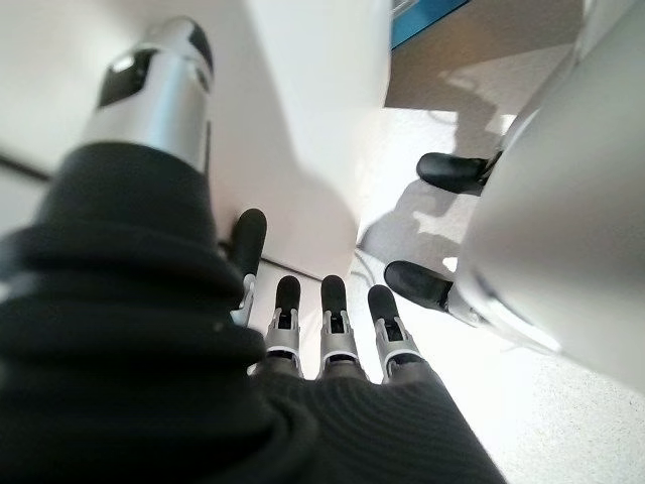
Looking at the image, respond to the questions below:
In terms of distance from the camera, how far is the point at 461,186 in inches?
22.42

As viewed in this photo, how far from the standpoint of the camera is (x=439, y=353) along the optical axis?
52.4 centimetres

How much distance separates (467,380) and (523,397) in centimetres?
8.3

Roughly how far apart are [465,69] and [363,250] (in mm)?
412

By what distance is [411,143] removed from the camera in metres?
0.612

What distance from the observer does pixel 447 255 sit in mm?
557

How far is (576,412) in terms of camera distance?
487 millimetres

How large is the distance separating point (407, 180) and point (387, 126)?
118mm

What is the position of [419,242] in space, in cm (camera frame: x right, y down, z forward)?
(21.1, 3.6, 56.7)

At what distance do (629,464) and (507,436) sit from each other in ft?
0.544

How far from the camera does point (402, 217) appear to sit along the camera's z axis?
581 millimetres

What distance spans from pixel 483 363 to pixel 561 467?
0.547 ft

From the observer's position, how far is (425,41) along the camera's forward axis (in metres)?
0.662

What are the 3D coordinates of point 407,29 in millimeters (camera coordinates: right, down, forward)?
(154, -279, 471)

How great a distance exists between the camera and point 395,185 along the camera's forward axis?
597 millimetres

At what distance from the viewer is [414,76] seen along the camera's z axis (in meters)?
0.645

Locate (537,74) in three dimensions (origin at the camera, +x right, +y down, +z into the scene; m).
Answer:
(0.446, -0.280, 0.618)

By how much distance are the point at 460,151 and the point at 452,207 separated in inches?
4.29
